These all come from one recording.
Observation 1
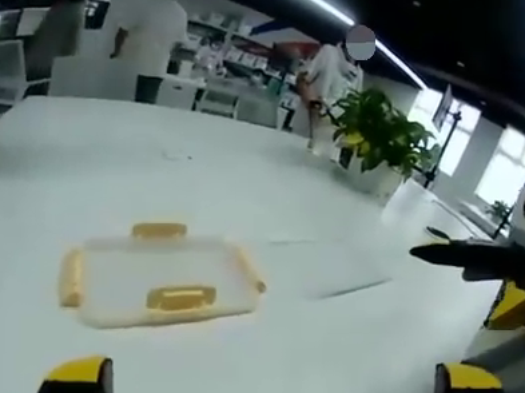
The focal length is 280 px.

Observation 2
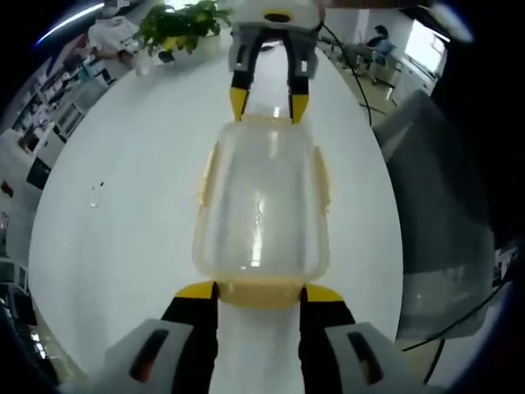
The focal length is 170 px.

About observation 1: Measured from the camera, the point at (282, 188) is 610 millimeters away.
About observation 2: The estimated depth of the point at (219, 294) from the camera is 106 millimeters.
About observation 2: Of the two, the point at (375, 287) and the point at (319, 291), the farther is the point at (375, 287).
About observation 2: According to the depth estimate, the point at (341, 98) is 362 millimeters from the camera.
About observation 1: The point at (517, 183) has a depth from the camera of 3720 millimeters.
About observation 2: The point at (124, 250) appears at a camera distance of 209 millimeters.
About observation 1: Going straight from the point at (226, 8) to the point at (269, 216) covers 5603 millimeters.
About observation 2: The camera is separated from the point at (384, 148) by 310 millimeters.
